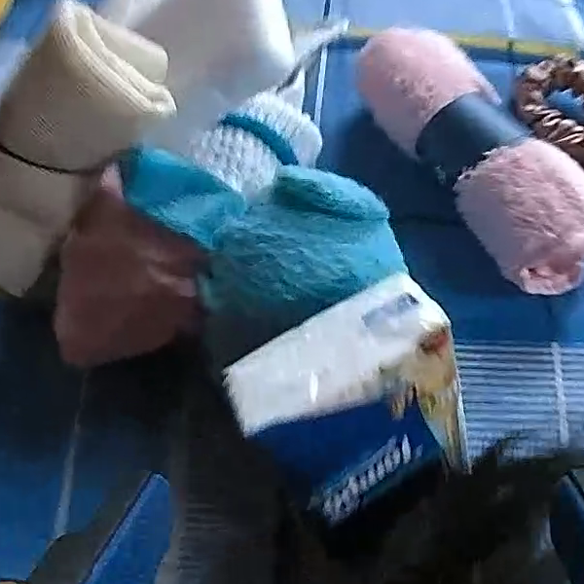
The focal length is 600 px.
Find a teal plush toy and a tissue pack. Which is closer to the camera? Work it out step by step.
Teal plush toy: at (310, 242), depth ≈ 15.1 cm
Tissue pack: at (353, 396), depth ≈ 12.5 cm
Compare the depths: 12.5 < 15.1
Closer to the camera: tissue pack
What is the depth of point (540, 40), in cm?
27.5
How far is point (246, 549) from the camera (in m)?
0.173
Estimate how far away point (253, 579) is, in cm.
16.9
